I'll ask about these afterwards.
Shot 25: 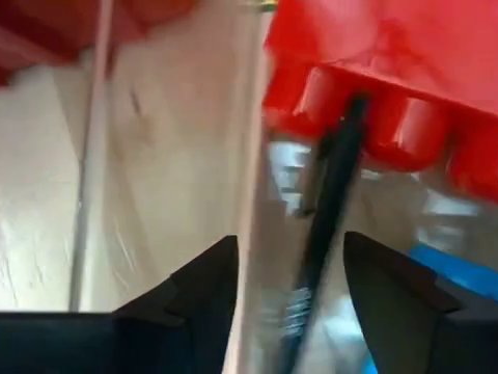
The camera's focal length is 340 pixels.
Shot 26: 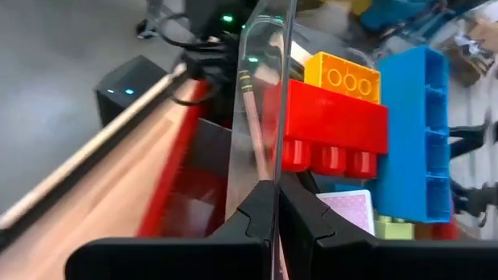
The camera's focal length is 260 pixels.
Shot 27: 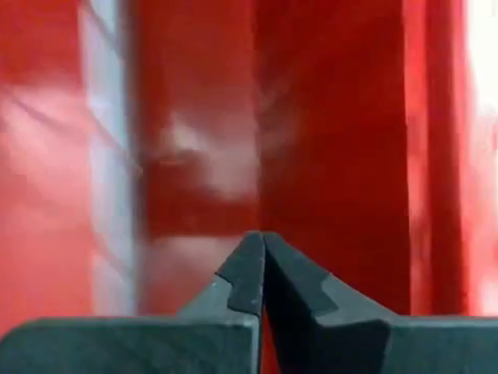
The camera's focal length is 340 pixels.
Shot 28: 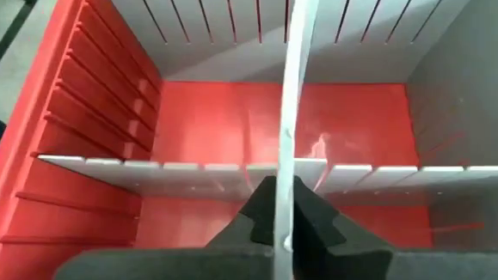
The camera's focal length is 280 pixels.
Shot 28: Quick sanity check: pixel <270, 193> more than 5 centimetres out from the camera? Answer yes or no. yes
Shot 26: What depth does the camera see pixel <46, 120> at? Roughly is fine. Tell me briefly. Roughly 127 centimetres.
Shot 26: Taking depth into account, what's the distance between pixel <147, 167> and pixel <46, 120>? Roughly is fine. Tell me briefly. They're about 108 centimetres apart.
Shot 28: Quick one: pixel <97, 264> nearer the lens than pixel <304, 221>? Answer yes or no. yes
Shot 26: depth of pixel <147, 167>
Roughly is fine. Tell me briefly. Around 53 centimetres.
